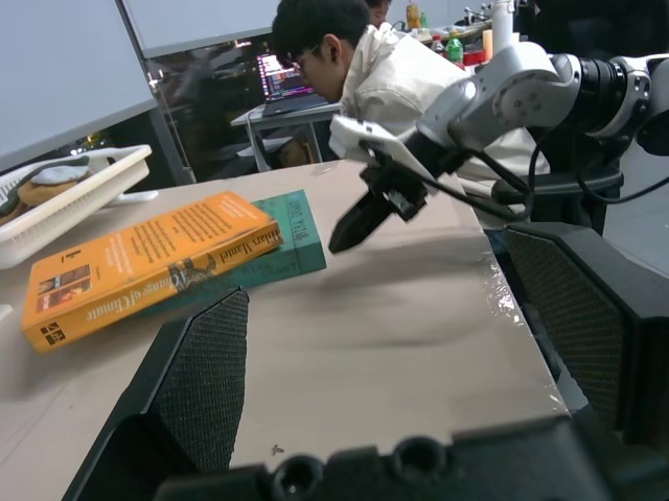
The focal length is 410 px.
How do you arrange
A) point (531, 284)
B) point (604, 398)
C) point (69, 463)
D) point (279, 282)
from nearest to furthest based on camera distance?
point (604, 398) → point (531, 284) → point (69, 463) → point (279, 282)

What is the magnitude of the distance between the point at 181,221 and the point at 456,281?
28.1 cm

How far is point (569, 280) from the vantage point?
7.7 cm

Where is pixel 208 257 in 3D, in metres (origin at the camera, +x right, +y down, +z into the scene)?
(-0.114, 0.006, 0.363)

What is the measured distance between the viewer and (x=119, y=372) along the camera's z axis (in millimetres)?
323

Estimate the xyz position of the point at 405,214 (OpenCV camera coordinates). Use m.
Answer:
(0.060, -0.032, 0.369)

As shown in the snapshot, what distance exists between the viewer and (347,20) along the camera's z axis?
86.8cm

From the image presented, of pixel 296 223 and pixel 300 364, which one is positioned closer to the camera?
pixel 300 364

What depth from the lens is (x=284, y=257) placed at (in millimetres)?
388

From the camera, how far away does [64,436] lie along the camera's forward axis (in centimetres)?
28.0

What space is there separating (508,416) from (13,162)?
86.4cm

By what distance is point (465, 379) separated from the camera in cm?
27.0

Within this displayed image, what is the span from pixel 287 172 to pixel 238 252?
0.368 m

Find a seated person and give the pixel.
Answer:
(396, 74)

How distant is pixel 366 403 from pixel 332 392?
0.91 inches

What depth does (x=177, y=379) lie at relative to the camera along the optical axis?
0.071 meters

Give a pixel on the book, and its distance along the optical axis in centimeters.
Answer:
[147,260], 36.4 centimeters

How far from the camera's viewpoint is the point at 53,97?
911 mm

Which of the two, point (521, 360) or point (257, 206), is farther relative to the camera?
point (257, 206)
